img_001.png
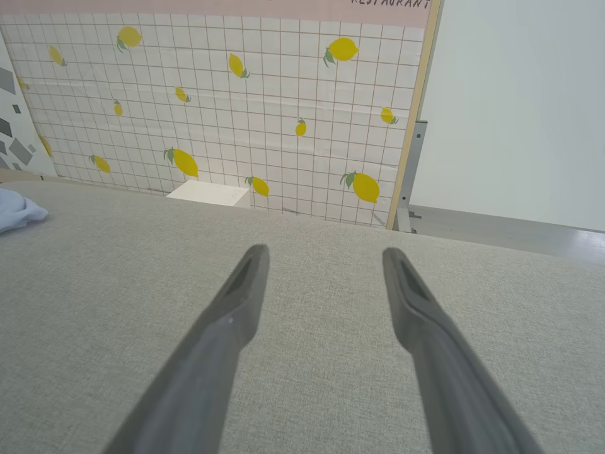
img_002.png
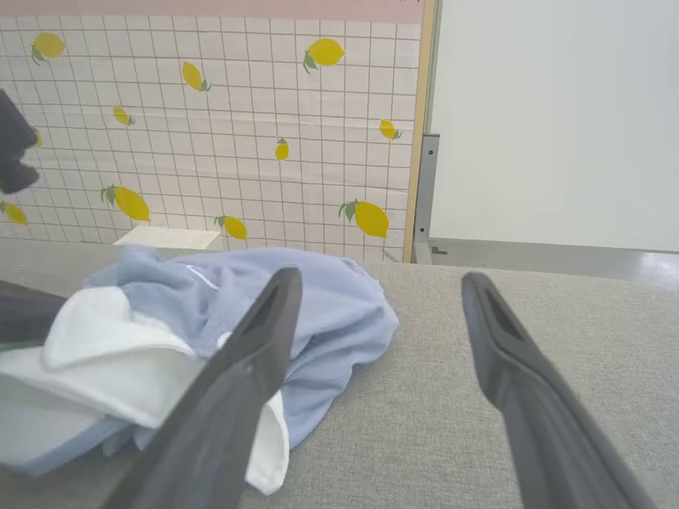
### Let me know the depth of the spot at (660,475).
It's roughly 0.227m from the lens.

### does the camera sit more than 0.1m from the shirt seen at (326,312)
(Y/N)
Y

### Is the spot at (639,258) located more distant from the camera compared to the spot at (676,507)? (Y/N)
Y

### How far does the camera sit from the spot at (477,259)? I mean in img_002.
Somewhere near 1.201m.

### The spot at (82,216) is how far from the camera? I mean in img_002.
Depth: 1.078m.

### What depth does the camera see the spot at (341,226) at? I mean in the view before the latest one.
Maybe 0.455m.

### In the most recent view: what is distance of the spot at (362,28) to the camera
0.783m or so.

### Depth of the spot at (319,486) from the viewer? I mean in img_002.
0.230m or so.

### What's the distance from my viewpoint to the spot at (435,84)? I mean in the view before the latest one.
That's 0.909m.

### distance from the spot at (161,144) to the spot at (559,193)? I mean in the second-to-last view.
1.327m or so.

